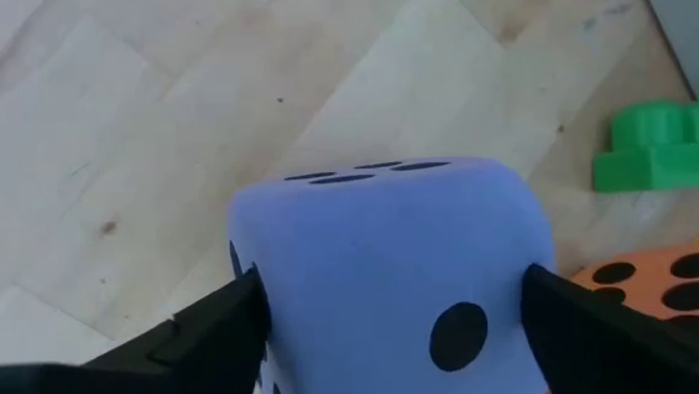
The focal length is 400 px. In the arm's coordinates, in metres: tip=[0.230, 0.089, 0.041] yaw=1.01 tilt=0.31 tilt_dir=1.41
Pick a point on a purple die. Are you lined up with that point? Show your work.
Purple die: pixel (390, 281)
Where the gripper would land: (393, 281)
Offset right in the image: about -0.009 m
Offset up in the image: about 0.009 m
Image right, in the arm's axes = (cos(yaw), sin(yaw)) = (cos(1.01), sin(1.01)) = (0.532, 0.847)
Image up, in the arm's axes = (-sin(yaw), cos(yaw)) = (-0.847, 0.532)
Move = offset right * image right + offset up * image up = -0.009 * (0.532, 0.847) + 0.009 * (-0.847, 0.532) = (-0.012, -0.003) m
Goal = tip + move = (0.230, 0.089) + (-0.012, -0.003) = (0.218, 0.086) m
Distance to move = sqrt((-0.012)^2 + (-0.003)^2) = 0.012 m
Lined up (within 0.02 m)? 0.012 < 0.02, so yes
